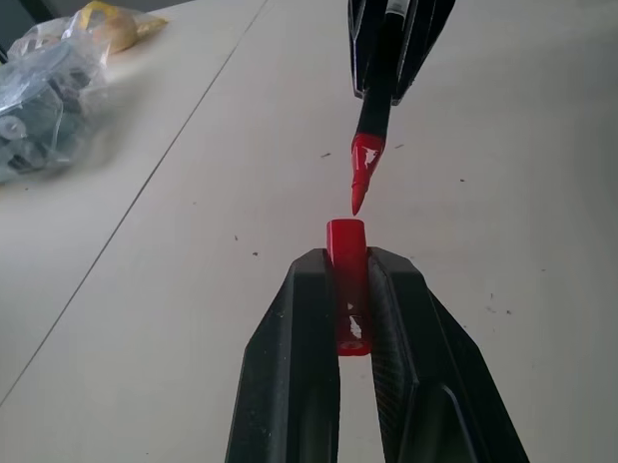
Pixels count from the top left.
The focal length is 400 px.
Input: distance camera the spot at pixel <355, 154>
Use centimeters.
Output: Approx. 11.9 centimetres.
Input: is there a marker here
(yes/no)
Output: Yes.
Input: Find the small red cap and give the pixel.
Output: <347, 279>
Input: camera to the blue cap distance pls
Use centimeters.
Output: No blue cap visible.
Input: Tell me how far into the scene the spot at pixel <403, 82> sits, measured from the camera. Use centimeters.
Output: Approx. 12.8 centimetres.
